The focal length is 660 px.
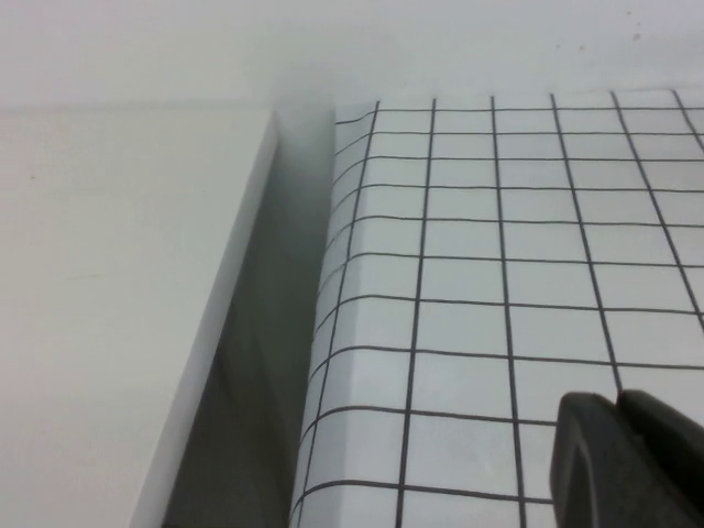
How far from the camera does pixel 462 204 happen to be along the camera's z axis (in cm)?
45.9

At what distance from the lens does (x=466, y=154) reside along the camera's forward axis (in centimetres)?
51.2

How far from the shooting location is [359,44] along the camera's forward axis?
1.855ft

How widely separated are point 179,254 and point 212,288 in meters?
0.045

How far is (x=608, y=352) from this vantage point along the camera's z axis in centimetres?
34.3

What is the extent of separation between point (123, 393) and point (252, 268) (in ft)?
1.265

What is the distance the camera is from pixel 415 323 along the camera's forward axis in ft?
1.209

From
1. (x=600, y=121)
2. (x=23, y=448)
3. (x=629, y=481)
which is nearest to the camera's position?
(x=629, y=481)

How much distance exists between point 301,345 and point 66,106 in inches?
14.23

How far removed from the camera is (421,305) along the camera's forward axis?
1.248ft

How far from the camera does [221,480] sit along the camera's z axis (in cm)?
84.4

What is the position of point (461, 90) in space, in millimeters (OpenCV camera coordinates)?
(99, -160, 585)

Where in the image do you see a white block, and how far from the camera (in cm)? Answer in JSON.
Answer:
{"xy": [122, 309], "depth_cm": 39.5}

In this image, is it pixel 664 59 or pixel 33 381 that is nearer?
pixel 33 381

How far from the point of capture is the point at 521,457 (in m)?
0.297

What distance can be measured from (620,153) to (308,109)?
10.60 inches

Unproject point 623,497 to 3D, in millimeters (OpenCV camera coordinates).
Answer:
(32, 26, 78)

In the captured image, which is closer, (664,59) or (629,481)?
(629,481)
